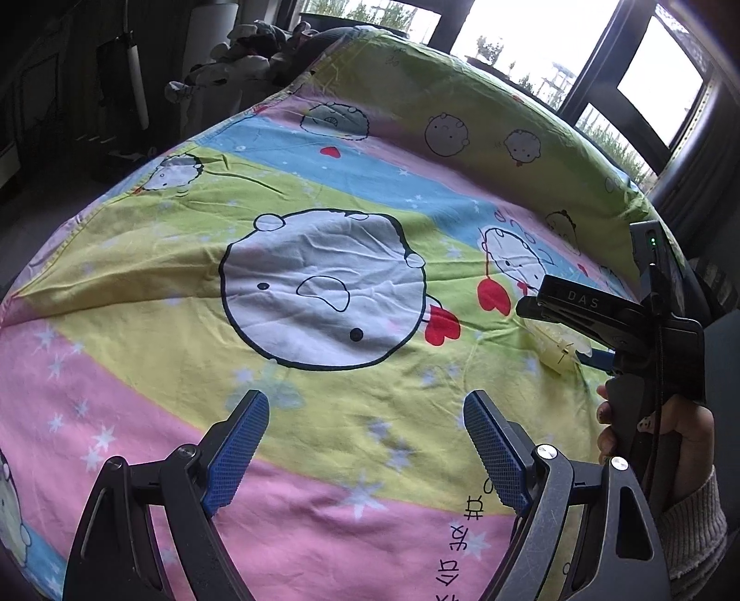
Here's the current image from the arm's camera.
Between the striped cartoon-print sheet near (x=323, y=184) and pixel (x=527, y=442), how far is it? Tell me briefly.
27.1cm or so.

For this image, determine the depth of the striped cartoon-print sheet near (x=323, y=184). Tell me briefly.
It's 26.1cm away.

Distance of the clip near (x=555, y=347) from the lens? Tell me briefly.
That's 21.0cm.

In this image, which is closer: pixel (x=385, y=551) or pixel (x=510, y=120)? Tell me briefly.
Pixel (x=385, y=551) is closer to the camera.

